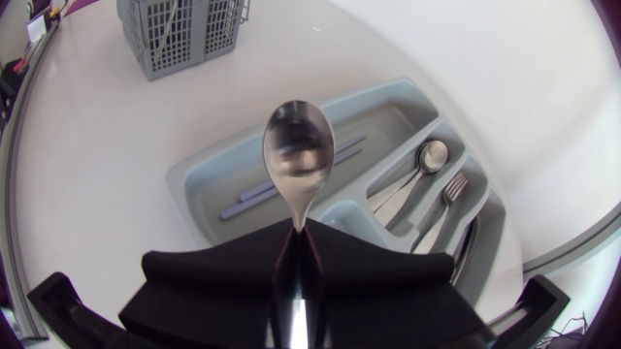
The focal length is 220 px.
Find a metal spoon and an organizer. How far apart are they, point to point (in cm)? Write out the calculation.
Metal spoon: pixel (298, 137), depth ≈ 8.2 cm
Organizer: pixel (386, 111), depth ≈ 32.7 cm
Difference across the image ≈ 15.4 cm
Depth difference = 32.7 − 8.2 = 24.5 cm
Total distance = √(difference across the image² + depth difference²) = √(15.4² + 24.5²) = 28.9 cm
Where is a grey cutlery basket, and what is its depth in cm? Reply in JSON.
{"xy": [179, 30], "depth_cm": 19.6}
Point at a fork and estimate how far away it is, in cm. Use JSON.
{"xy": [453, 188], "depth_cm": 26.8}
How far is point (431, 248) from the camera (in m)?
0.213
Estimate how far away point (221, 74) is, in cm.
26.5
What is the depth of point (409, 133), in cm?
31.8
